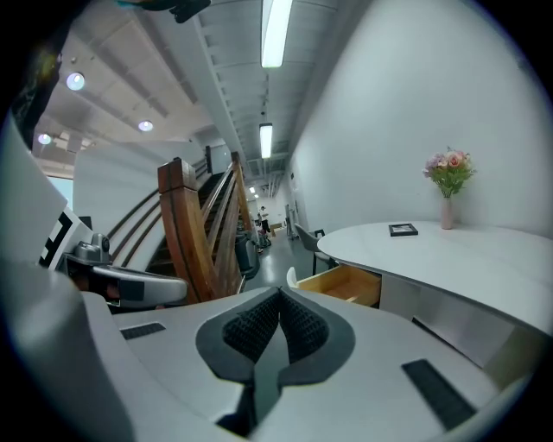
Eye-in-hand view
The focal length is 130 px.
I'd like the distance from the camera to the spot at 268,116.
1.94 m.
What's the z-distance of the spot at 355,309 from the camera?
0.06 m.
What is the distance between the spot at 220,231 and the spot at 371,263, measured point to point?
1.39 m.
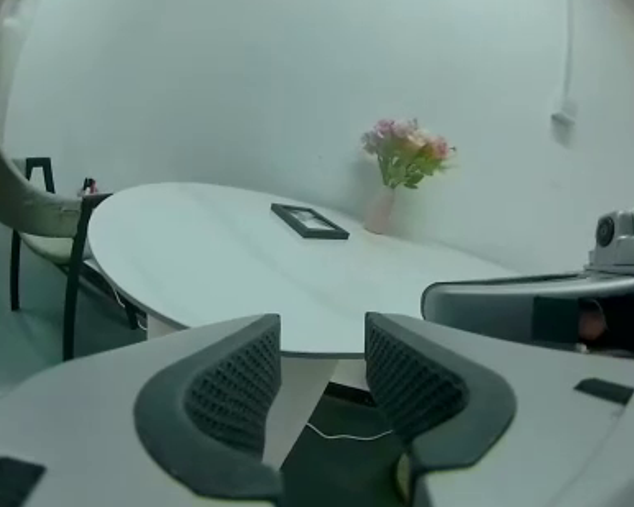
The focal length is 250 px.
I'd like the distance from the camera to the spot at 353,411.
0.92 m.
What's the z-distance of the spot at 334,12 from the camera?
0.56 m.
What is the distance between the spot at 334,12 and the spot at 137,235, measured point to point?
0.85 m.
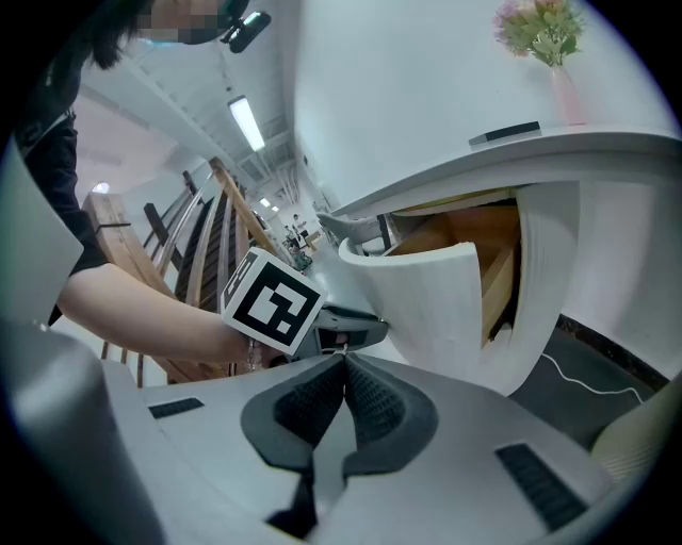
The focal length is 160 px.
I'd like the distance from the camera to the spot at 247,313.
0.11 m.
What's the z-distance of the spot at 273,342 from the camera?
0.12 m.
What is the distance between the spot at 286,184 and the spot at 247,313, measured point to point?
4.68 m.
